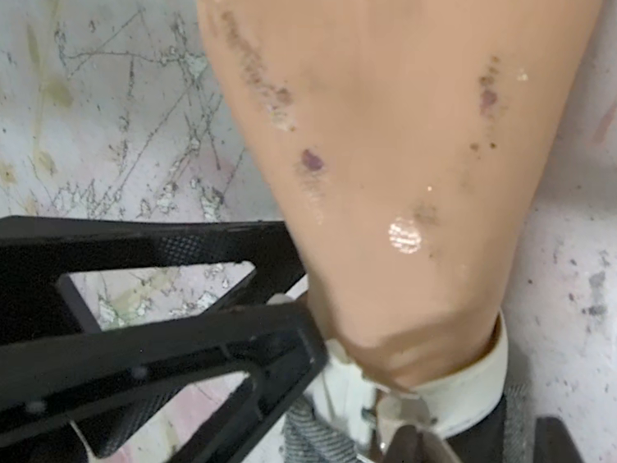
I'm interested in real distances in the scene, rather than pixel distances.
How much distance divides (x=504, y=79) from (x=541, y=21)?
0.012 meters

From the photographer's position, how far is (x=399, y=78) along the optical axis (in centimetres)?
10.4

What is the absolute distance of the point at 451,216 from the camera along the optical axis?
10.6 cm

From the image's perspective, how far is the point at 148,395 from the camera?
4.90 inches

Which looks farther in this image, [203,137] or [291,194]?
[203,137]

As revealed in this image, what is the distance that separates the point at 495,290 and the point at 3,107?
35.1 cm

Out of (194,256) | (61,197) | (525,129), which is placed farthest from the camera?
(61,197)

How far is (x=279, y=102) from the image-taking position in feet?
0.369

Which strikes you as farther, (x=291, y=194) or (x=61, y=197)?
(x=61, y=197)

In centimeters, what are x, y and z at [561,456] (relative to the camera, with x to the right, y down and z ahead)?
(3.8, 3.2, 8.1)

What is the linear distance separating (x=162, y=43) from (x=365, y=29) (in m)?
0.153

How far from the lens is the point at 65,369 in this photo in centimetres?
11.8

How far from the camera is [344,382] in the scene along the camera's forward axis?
0.434 ft

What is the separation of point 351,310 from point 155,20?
0.529 ft

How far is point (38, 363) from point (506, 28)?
0.100 meters

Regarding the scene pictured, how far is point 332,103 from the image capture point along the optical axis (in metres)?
0.109

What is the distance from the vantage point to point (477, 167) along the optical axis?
102mm

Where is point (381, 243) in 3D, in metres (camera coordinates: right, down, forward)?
(0.015, 0.002, 0.114)

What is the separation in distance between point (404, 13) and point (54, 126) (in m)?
0.278

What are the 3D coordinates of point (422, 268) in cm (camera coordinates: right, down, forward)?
(2.3, 0.7, 11.2)

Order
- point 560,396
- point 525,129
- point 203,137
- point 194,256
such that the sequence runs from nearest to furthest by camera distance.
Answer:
point 525,129
point 560,396
point 194,256
point 203,137

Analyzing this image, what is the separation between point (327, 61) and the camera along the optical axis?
108 millimetres

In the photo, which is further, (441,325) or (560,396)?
(560,396)
